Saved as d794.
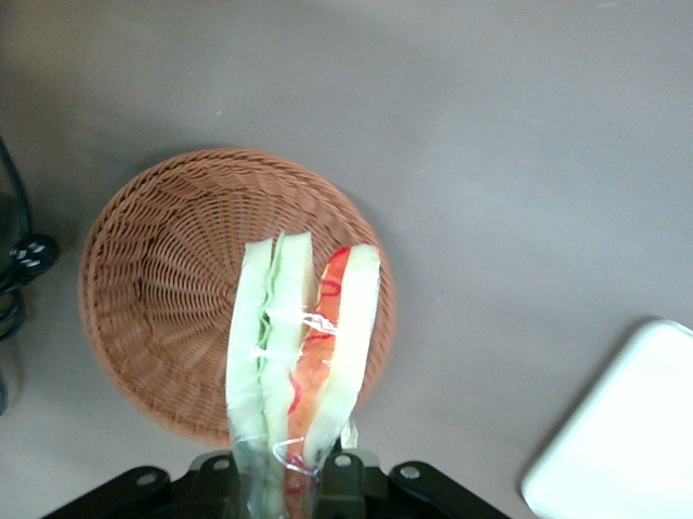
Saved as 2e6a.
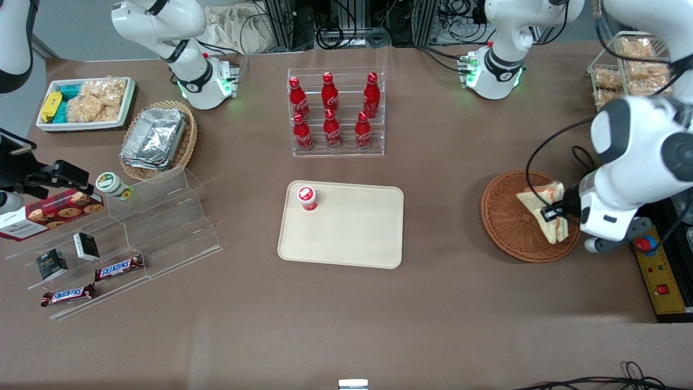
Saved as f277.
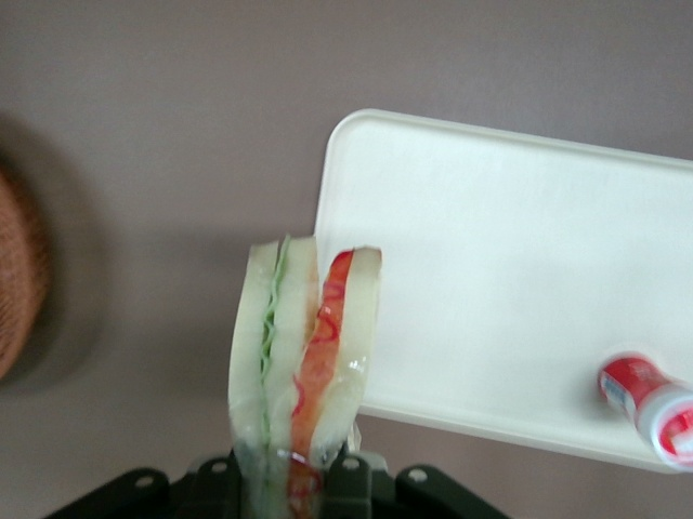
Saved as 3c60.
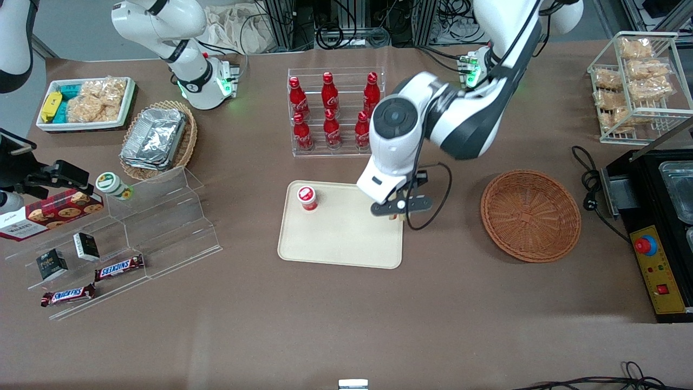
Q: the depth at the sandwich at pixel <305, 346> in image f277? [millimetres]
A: Approx. 149 mm
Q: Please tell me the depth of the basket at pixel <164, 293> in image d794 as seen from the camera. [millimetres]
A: Approx. 417 mm
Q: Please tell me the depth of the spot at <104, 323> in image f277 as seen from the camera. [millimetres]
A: Approx. 411 mm
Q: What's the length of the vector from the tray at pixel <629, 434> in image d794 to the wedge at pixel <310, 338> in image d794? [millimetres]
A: Approx. 473 mm
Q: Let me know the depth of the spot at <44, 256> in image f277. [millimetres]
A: Approx. 380 mm
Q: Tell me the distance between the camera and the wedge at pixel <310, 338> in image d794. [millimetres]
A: Approx. 153 mm
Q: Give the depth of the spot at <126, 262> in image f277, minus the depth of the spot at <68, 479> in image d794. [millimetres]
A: -93 mm
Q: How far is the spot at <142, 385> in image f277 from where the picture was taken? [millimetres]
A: Approx. 421 mm
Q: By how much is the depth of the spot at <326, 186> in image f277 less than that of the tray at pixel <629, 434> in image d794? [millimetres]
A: 96 mm
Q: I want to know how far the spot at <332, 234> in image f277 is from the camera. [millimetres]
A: Approx. 371 mm
